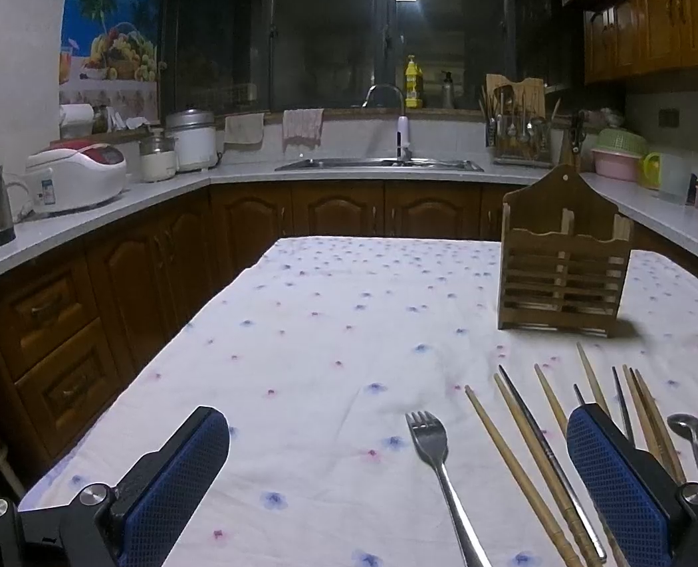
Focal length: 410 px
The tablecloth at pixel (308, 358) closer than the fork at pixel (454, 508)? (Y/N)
N
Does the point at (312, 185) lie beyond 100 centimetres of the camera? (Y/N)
Y
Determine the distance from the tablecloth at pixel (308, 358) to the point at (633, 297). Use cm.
Somewhere around 46.0 centimetres.
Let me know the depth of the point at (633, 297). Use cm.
Looks like 48.9 centimetres.
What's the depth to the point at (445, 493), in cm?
23.5 centimetres, roughly.
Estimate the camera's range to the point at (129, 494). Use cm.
6.8 centimetres, roughly.
